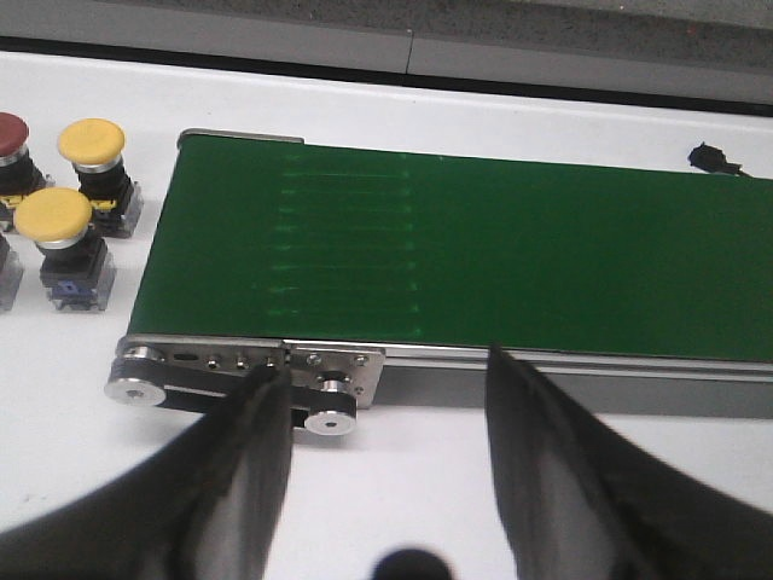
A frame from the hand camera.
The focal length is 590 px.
[request] If the photo were mistakenly rotated 180 degrees and then flipped top-to-bottom, which side of centre would the yellow button near x=92, y=141 be on, right or left?
[reply] right
[request] If this photo were flipped left-to-right, on which side would the yellow button near x=92, y=141 appear, left or right?
[reply] right
